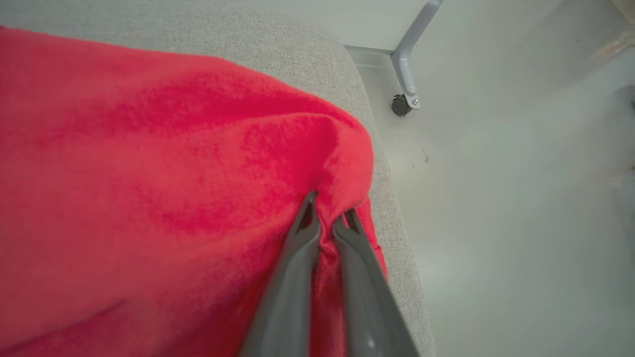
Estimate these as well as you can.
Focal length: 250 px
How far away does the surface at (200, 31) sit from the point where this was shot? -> 217 millimetres
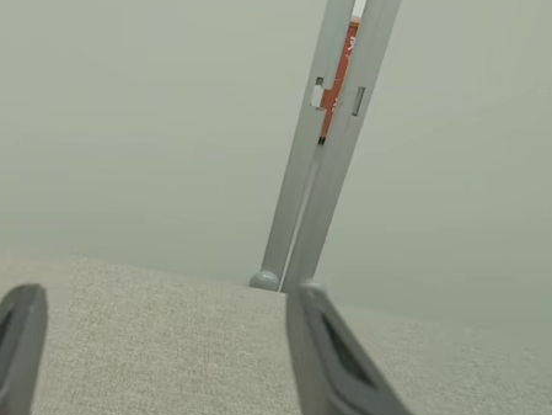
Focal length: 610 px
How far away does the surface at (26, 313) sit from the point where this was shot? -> 89 millimetres
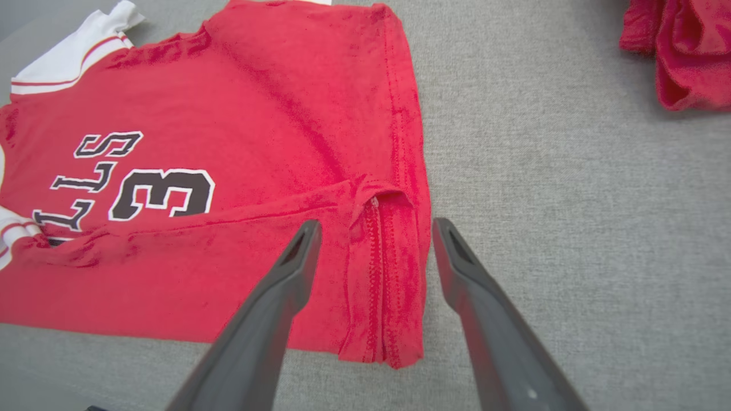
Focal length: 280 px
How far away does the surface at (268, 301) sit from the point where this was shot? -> 71 millimetres
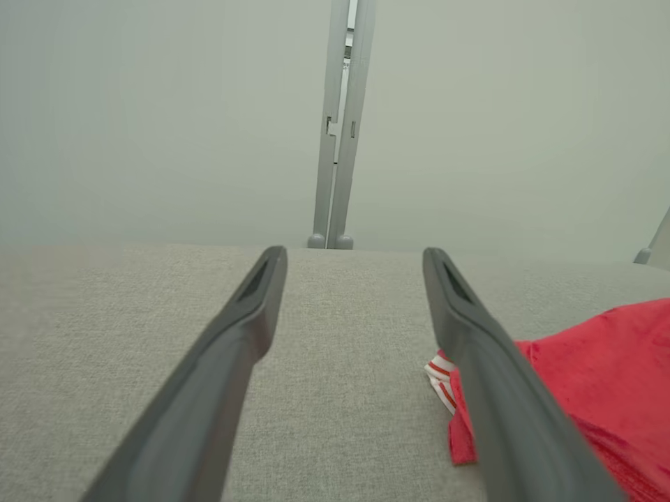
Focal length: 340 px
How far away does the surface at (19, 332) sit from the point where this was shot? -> 278 millimetres
